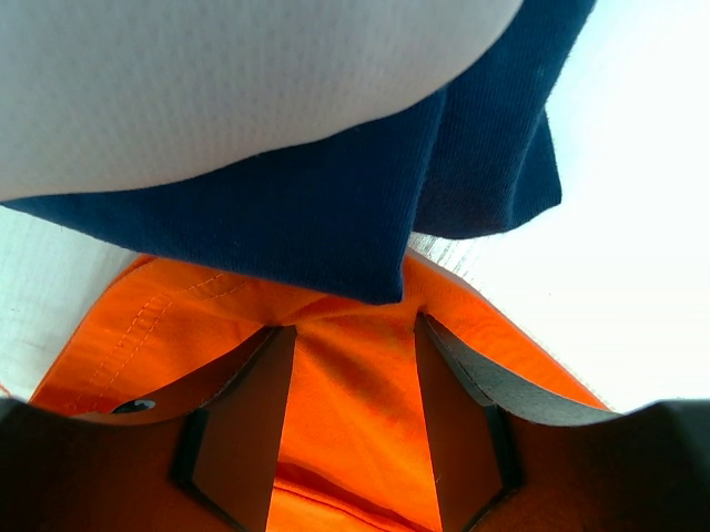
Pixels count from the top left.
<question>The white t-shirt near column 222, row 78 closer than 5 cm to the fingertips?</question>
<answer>Nope.</answer>
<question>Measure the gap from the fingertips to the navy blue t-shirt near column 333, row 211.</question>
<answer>3.2 in.</answer>
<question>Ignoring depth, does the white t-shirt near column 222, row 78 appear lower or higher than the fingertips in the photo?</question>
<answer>Higher.</answer>
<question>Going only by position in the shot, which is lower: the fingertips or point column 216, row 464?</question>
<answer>Point column 216, row 464.</answer>
